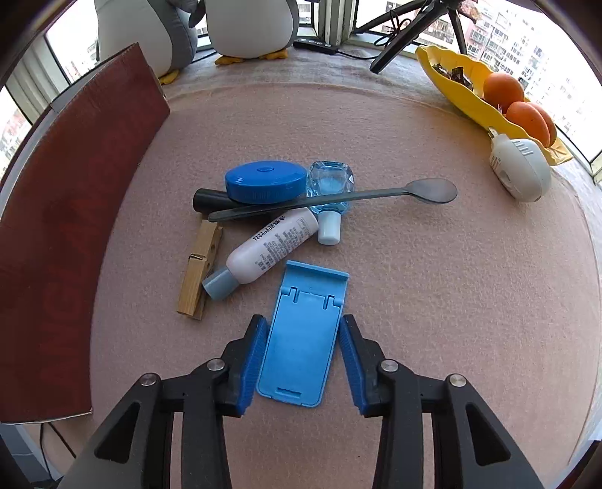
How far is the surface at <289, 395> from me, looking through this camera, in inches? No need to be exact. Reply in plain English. Seen from the camera, the surface at <289, 395> lies at a depth of 4 in.
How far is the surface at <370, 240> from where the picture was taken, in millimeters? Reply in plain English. In camera coordinates, the surface at <370, 240> has a depth of 141 mm.
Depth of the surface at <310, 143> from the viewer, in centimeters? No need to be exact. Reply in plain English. In camera coordinates, the surface at <310, 143> has a depth of 17 cm.
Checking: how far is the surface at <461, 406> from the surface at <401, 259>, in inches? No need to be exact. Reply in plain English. Going straight from the surface at <461, 406> to the surface at <401, 259> covers 4 in.
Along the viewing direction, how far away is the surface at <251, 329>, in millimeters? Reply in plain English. From where the picture was taken, the surface at <251, 329> is about 104 mm away.
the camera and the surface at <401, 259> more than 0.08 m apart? yes
